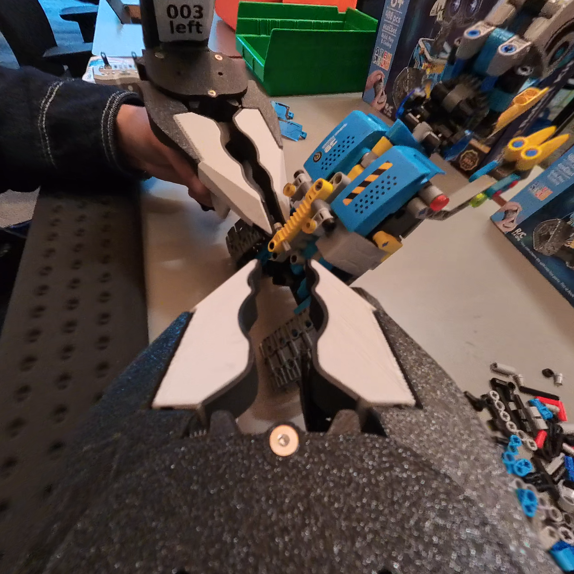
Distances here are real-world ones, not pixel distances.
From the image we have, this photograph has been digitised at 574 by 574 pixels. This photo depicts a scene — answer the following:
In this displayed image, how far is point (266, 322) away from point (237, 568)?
0.635 feet

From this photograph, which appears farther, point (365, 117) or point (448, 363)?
point (448, 363)

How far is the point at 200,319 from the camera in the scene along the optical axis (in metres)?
0.090

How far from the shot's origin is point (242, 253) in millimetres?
225

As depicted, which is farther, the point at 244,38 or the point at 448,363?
the point at 244,38

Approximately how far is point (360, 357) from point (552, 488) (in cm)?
22.8

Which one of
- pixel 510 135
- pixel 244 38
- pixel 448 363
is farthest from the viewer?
pixel 244 38

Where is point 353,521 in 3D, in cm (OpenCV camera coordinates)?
(1.1, 4.0, 4.1)

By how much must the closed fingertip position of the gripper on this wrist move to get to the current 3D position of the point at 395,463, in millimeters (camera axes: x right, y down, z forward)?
(22, 50, -104)

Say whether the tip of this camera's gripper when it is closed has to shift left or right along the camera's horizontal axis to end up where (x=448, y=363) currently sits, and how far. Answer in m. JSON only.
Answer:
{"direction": "right", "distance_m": 0.150}

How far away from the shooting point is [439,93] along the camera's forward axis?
119 millimetres

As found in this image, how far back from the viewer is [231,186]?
155 millimetres

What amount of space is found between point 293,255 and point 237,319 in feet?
0.271

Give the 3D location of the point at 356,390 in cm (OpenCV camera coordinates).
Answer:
(1.9, 2.8, 6.5)

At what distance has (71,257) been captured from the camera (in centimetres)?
22.5

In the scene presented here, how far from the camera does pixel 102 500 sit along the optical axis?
4.3cm

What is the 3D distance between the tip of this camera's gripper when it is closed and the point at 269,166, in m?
0.071

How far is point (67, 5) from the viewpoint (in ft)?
8.551

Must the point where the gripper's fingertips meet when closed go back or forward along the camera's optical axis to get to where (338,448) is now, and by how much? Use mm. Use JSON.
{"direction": "back", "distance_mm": 102}

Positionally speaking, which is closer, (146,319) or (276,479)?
(276,479)

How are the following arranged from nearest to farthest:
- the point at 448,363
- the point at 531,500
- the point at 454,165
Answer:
1. the point at 531,500
2. the point at 448,363
3. the point at 454,165

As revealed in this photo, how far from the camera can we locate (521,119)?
0.328 metres

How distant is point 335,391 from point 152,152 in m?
0.259

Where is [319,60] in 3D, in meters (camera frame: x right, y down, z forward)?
(0.065, -0.454, 0.484)

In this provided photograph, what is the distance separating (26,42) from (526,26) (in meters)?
1.283

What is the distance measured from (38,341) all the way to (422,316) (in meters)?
0.335

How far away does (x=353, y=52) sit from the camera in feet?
1.614
